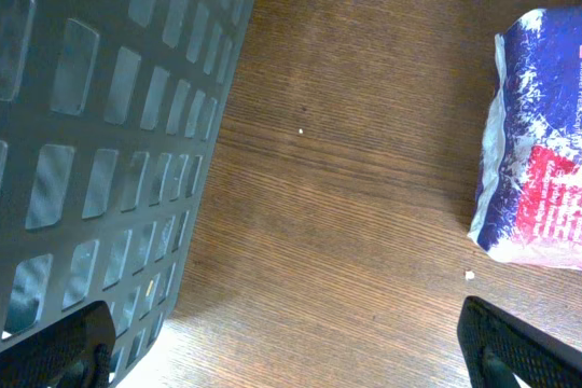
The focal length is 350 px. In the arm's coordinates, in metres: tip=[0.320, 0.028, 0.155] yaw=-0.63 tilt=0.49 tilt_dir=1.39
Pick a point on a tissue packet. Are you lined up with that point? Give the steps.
Tissue packet: pixel (552, 221)
Spot straight below the gripper: (338, 237)
Offset right in the picture ~ 0.112 m
Offset up in the picture ~ 0.021 m
Picture right, in the arm's axes = (cos(yaw), sin(yaw)) = (cos(-0.63), sin(-0.63)) = (0.808, -0.589)
Picture up, in the arm's axes = (-sin(yaw), cos(yaw)) = (0.589, 0.808)
Move = offset right * picture right + offset up * picture up = 0.112 * (0.808, -0.589) + 0.021 * (0.589, 0.808) = (0.103, -0.049) m
New position = tip + move = (0.320, 0.028) + (0.103, -0.049) = (0.423, -0.021) m
Distance to move = sqrt(0.103**2 + (-0.049)**2) = 0.114 m
Lined up (within 0.02 m)? 0.114 >= 0.02, so no
